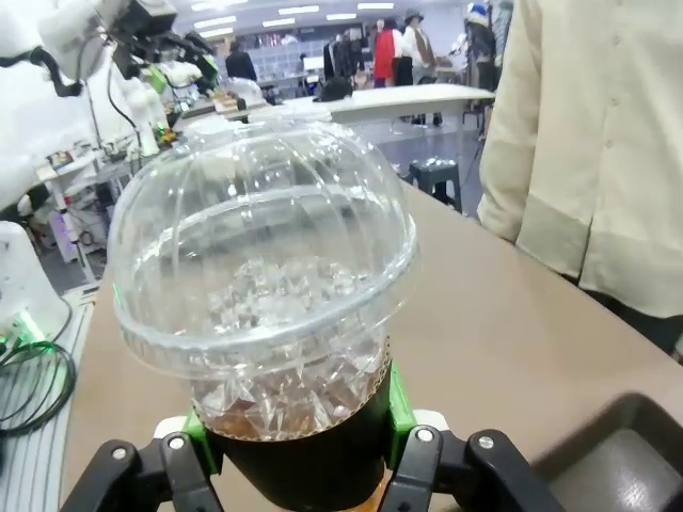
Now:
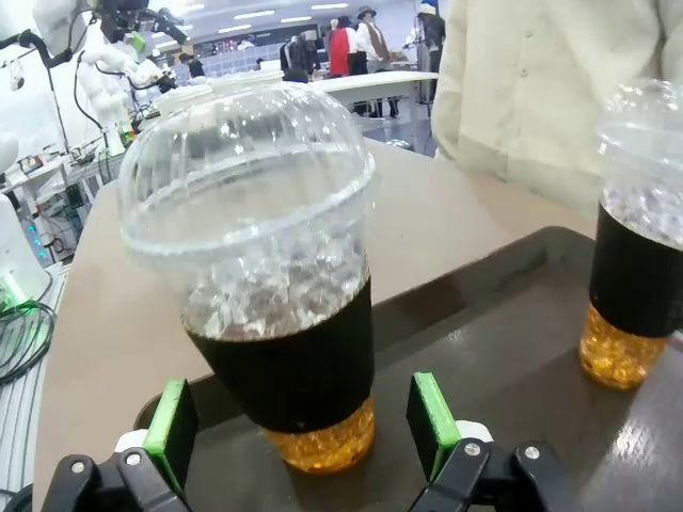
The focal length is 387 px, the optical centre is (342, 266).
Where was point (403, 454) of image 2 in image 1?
out of view
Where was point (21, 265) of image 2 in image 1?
[37, 299]
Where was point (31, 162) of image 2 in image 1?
[61, 157]
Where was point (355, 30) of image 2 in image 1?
[402, 34]
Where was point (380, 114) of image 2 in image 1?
[423, 121]
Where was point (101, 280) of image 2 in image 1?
[118, 373]
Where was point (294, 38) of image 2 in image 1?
[338, 38]
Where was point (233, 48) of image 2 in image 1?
[276, 42]
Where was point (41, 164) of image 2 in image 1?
[71, 160]
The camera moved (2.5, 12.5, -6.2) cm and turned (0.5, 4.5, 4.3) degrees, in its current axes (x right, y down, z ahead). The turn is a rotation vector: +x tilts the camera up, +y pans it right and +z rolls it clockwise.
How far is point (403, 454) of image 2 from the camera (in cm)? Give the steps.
In image 1: out of view, so can't triangulate
Depth ≈ 19.0 cm
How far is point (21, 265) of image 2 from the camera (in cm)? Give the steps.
In image 1: (37, 299)
Lens distortion: too large to triangulate
Depth ≈ 62.5 cm
